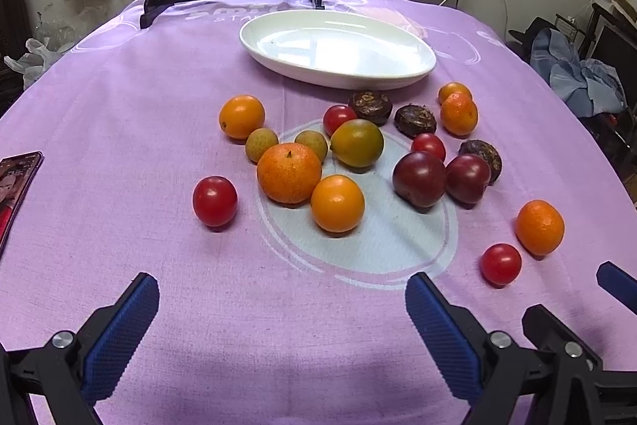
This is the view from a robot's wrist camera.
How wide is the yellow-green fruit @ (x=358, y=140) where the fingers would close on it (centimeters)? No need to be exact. 4cm
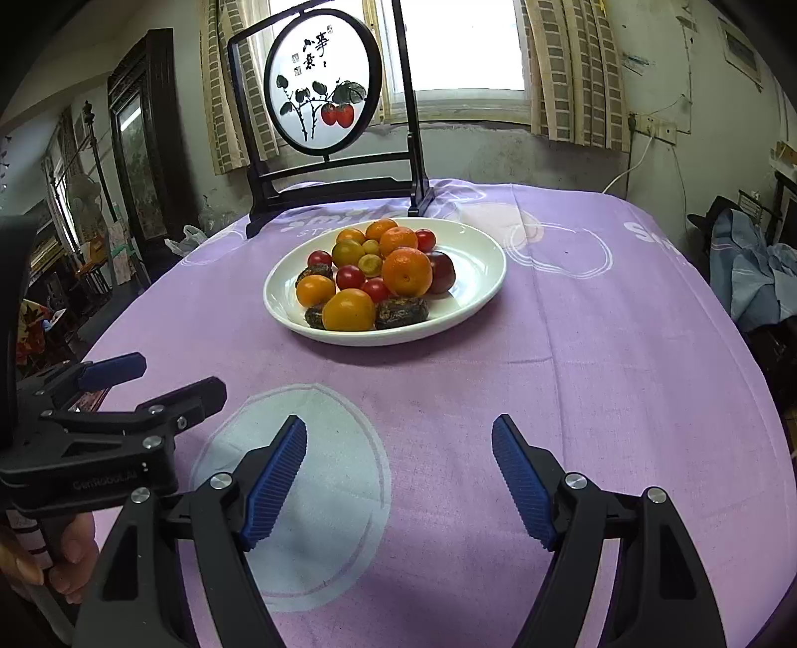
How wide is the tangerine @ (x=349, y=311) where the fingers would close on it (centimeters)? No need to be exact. 4cm
